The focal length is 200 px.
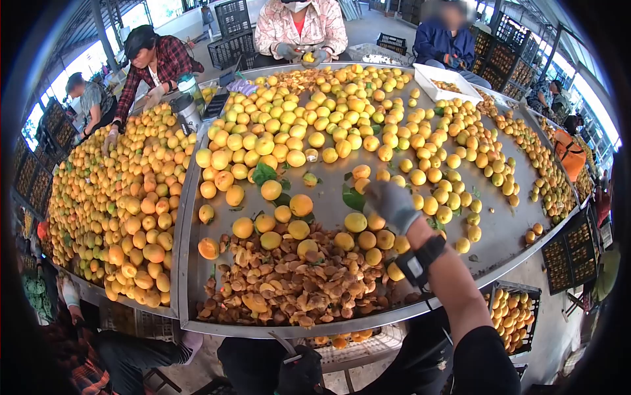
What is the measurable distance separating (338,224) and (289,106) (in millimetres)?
447

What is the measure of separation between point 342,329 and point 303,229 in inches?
9.25

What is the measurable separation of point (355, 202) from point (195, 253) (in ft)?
1.435

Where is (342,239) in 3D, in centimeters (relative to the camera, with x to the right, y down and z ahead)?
(5.2, 9.3, 43.4)

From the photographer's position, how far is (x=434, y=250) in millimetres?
296

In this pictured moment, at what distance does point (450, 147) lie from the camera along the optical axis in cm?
64.8

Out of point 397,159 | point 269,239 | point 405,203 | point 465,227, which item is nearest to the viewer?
point 405,203

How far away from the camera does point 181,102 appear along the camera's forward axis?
476 millimetres

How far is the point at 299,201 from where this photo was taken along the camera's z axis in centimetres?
48.0

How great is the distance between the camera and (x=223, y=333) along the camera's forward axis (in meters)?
0.319

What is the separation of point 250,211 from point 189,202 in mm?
172

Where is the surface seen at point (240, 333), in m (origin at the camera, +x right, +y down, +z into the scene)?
(-0.162, 0.278, 0.324)

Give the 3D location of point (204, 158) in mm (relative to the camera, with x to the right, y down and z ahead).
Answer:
(-319, -109, 492)

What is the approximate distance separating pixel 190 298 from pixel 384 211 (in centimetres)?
47.3

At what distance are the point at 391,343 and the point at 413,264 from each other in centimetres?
43.4

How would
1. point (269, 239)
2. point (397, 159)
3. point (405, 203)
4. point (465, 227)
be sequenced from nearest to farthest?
1. point (405, 203)
2. point (269, 239)
3. point (465, 227)
4. point (397, 159)

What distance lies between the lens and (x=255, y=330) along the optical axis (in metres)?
0.328

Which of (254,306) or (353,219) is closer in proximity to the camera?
(254,306)

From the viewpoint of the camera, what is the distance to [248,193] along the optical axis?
1.818 ft

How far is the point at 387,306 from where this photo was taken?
38.3 cm

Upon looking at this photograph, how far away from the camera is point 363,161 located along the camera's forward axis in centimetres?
62.4

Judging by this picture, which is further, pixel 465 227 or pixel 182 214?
pixel 465 227

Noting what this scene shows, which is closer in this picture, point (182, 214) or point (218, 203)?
point (182, 214)
